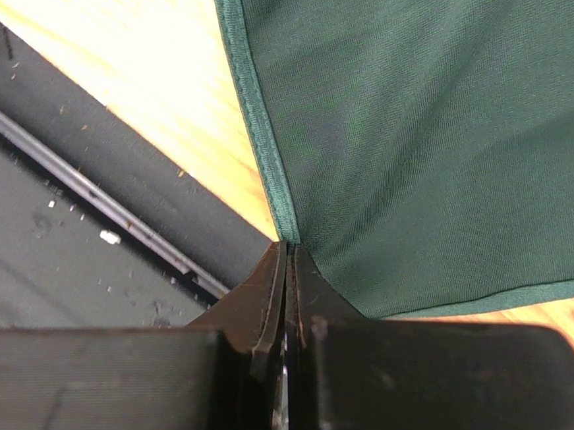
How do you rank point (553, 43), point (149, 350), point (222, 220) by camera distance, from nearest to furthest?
point (149, 350), point (553, 43), point (222, 220)

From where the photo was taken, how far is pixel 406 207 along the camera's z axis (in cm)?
14.7

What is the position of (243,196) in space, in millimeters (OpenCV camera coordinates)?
(-16, -7, 154)

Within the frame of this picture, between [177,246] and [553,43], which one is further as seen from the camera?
[177,246]

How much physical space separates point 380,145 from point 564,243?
0.074m

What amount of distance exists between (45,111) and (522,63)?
0.168 metres

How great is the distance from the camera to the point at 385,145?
0.140 m

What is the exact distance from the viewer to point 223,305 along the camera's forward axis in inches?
3.62

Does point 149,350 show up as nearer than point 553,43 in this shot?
Yes

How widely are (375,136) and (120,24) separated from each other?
0.092 m

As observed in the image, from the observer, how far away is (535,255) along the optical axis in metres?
0.149

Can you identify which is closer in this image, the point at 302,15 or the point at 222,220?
the point at 302,15

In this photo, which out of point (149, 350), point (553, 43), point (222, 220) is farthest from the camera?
point (222, 220)

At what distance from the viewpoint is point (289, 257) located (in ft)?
0.421

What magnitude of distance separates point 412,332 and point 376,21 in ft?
0.398

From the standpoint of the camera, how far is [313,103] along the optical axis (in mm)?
140

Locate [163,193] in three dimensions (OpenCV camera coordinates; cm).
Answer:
(-4.7, -0.8, 16.3)

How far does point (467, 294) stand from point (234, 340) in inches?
4.49

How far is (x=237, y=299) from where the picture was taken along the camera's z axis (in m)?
0.095

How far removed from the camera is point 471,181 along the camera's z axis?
143 mm

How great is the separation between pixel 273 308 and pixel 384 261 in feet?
0.241

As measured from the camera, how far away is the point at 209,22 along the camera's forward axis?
0.447 ft

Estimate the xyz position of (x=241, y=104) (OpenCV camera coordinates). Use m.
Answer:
(-0.015, -0.036, 0.138)
